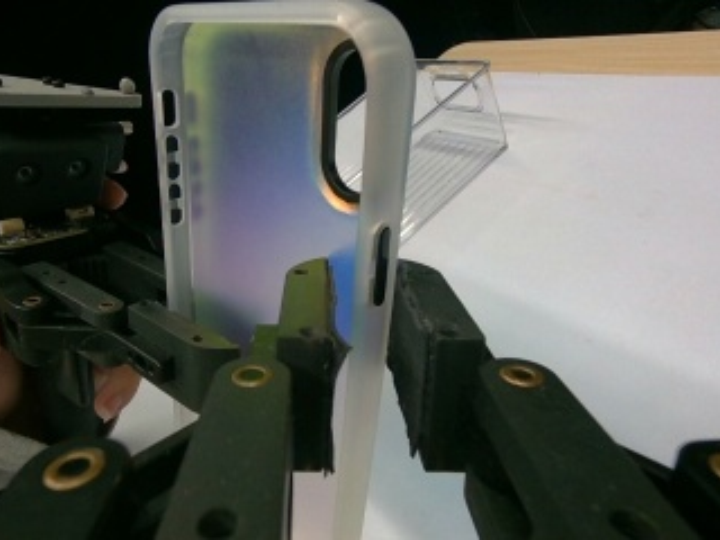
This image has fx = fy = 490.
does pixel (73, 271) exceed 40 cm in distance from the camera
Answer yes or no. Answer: no
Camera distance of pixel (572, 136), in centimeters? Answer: Depth: 38.4 cm.
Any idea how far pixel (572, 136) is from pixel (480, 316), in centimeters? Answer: ~17.8 cm
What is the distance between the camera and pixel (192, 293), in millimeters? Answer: The depth is 170 mm.
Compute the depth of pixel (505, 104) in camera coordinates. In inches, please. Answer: Maybe 17.9 in.
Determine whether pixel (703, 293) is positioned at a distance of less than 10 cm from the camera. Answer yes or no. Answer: no
